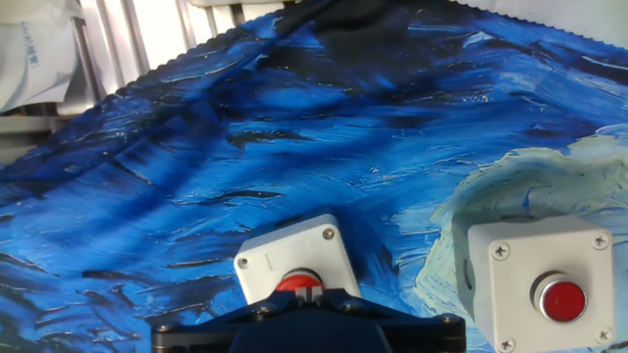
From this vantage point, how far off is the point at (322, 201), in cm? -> Approx. 35.0 centimeters.
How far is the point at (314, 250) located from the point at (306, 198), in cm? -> Approx. 7.1 centimeters.
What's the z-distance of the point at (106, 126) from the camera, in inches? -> Approx. 11.5 inches.
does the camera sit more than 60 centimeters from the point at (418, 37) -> No.
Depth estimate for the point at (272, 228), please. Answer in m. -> Approx. 0.353 meters.
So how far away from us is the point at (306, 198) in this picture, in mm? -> Approx. 349 millimeters.
